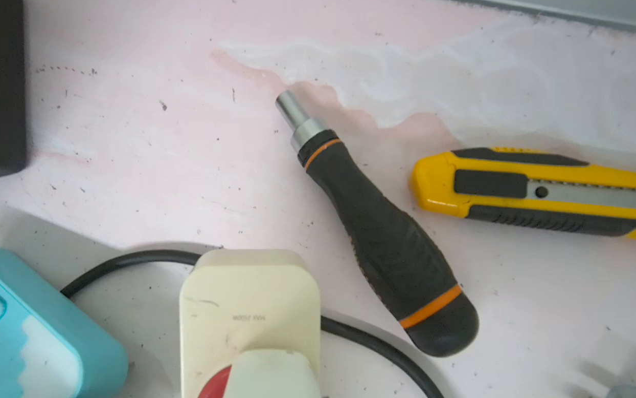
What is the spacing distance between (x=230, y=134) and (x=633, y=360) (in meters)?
0.237

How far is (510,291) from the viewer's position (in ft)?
0.635

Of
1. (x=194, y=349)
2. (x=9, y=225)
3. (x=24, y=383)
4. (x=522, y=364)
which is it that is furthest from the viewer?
(x=9, y=225)

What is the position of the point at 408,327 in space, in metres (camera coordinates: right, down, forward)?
(0.041, 0.056, 0.163)

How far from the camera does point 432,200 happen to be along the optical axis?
189 millimetres

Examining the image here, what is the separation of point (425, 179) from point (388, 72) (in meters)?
0.071

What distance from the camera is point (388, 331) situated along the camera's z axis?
0.622ft

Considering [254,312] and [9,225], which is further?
[9,225]

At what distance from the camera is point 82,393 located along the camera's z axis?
0.140 metres

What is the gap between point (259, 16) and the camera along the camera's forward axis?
23.6cm

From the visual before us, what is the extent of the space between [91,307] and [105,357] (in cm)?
5.5

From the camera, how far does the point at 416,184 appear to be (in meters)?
0.192

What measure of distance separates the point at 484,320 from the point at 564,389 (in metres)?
0.045

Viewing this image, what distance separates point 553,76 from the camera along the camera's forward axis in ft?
0.720

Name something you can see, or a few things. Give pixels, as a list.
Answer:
- red socket [212, 394]
- black cord [416, 373]

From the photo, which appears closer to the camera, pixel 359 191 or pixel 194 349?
pixel 194 349

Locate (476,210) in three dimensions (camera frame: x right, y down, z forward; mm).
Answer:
(78, 7, 188)

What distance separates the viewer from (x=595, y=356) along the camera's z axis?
0.610ft
